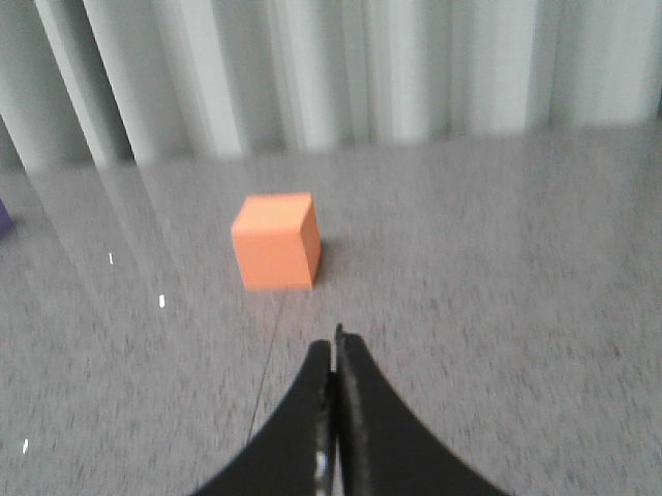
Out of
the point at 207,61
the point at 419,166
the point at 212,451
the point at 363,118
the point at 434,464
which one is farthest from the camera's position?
the point at 363,118

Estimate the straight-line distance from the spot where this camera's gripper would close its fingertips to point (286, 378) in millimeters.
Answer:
249

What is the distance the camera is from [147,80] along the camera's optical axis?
703 millimetres

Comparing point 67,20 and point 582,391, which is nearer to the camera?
point 582,391

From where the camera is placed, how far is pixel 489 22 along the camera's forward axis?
2.070 ft

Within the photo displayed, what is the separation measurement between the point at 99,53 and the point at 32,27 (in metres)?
0.089

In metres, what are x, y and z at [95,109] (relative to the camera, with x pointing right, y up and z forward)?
(-0.329, 0.180, 0.728)

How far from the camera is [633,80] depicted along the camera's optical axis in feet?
2.123

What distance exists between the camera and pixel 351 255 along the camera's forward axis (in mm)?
474

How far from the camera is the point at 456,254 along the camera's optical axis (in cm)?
45.5

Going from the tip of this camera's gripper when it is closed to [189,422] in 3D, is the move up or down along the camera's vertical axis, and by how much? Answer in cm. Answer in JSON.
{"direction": "down", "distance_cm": 8.9}

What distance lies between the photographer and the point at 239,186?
632 millimetres

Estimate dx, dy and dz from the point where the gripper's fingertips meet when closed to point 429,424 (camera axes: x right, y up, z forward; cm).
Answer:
(5.9, -8.2, 19.4)

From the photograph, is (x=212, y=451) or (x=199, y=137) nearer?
(x=212, y=451)

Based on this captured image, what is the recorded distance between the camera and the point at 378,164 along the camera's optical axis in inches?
25.25

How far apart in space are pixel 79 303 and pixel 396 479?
1.511 ft

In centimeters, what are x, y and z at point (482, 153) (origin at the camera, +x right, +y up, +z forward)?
(19.1, 10.2, 63.2)

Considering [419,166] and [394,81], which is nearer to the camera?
[419,166]

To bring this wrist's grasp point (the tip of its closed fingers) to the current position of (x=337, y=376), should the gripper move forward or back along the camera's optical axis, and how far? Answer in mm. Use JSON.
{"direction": "back", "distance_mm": 21}

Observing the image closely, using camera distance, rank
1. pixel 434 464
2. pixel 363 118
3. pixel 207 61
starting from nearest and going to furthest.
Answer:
pixel 434 464
pixel 207 61
pixel 363 118

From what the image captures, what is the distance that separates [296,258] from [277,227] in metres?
0.032

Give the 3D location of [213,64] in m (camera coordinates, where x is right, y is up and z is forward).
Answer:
(-0.148, 0.223, 0.666)

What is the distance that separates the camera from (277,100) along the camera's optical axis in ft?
2.372

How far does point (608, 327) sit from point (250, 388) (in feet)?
0.830

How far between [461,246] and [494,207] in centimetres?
8.0

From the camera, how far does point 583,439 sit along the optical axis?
0.291 m

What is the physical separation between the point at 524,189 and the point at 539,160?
0.077 m
